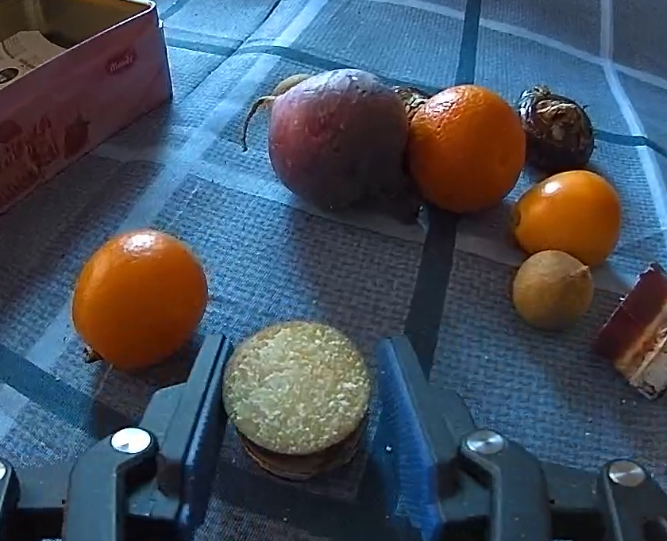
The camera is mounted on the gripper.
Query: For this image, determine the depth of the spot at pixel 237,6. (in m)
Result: Approx. 0.297m.
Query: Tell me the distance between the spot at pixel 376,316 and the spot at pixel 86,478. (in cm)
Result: Approx. 10.1cm.
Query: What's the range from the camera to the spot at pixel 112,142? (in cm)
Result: Approx. 20.1cm.
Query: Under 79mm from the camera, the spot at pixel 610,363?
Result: Nope.
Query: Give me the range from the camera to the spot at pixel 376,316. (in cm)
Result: Approx. 15.1cm.
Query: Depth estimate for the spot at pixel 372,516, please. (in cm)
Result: Approx. 11.2cm.
